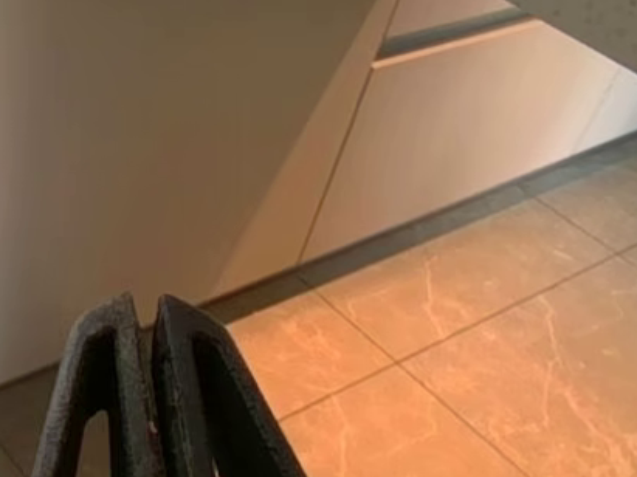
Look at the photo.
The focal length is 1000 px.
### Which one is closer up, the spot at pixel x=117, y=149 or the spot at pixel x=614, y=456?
spot at pixel x=117, y=149

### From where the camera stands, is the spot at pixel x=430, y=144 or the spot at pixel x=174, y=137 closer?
spot at pixel x=174, y=137

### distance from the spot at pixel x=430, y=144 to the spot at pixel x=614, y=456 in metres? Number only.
0.49

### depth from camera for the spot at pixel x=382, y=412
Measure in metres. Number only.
1.39

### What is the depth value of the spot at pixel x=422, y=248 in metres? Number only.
1.69

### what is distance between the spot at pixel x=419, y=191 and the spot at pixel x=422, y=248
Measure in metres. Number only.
0.16

